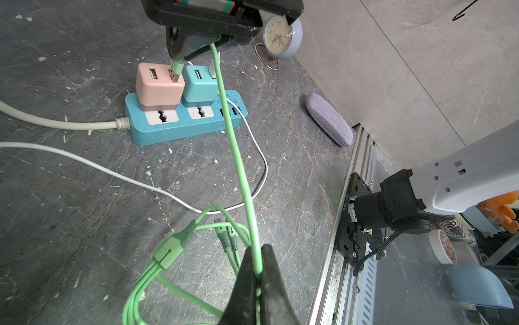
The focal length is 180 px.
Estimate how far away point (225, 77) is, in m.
0.343
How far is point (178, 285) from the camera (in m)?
0.187
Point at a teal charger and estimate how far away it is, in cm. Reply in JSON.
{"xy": [200, 89], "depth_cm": 21.7}
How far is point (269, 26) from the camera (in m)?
0.402
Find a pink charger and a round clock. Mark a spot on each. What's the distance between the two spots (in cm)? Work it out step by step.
Pink charger: pixel (159, 93), depth ≈ 19.0 cm
Round clock: pixel (282, 35), depth ≈ 39.8 cm
Gap in the image plane ≈ 24.0 cm
Depth gap = 39.8 − 19.0 = 20.8 cm
Straight-line distance = √(gap in the image plane² + depth gap²) = √(24.0² + 20.8²) = 31.8 cm
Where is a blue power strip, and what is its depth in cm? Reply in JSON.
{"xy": [184, 122], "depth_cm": 23.0}
